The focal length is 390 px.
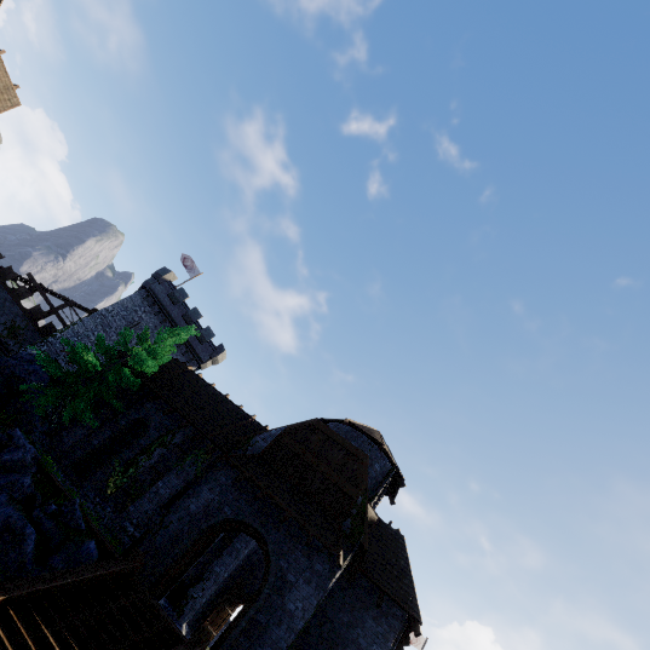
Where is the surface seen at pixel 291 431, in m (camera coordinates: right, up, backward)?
(-1.57, -4.94, -17.72)

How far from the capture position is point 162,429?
20.7 m

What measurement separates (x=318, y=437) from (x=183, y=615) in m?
11.6

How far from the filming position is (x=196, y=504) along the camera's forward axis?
1501cm

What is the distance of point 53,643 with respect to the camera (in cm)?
768

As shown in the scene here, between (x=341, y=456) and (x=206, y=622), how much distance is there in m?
12.9

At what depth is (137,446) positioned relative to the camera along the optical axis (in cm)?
1987

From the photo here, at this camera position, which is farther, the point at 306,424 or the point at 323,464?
the point at 306,424

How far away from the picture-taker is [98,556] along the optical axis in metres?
11.1

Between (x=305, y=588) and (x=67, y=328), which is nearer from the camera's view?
(x=305, y=588)

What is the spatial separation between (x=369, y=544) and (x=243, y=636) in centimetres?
710

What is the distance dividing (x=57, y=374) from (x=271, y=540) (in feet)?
39.6

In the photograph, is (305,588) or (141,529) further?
(141,529)

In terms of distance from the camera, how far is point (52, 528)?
10184mm

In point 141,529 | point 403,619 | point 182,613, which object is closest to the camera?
point 403,619

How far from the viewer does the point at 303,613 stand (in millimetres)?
12662

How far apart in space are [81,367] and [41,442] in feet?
13.0

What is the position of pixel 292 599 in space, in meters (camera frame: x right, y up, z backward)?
(-1.11, -9.34, -12.92)

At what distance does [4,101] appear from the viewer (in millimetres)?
20093

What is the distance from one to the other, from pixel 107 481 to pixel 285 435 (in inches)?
349

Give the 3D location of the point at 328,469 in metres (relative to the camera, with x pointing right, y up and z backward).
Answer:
(0.15, -6.21, -16.46)

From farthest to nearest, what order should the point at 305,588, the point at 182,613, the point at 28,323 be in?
the point at 28,323 → the point at 182,613 → the point at 305,588

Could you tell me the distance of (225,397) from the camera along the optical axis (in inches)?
954
